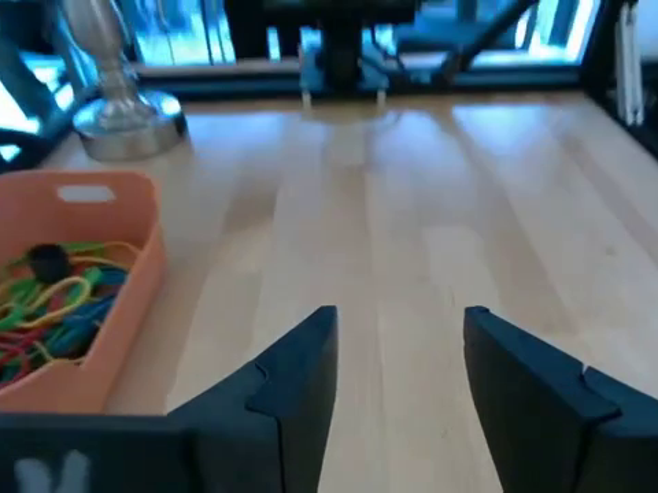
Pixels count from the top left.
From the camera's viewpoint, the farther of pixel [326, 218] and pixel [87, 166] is pixel [87, 166].
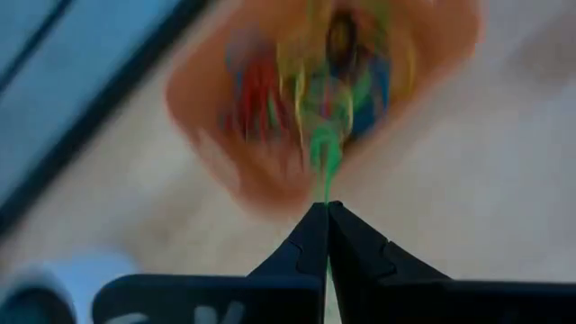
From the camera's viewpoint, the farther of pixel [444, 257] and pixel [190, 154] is pixel [190, 154].
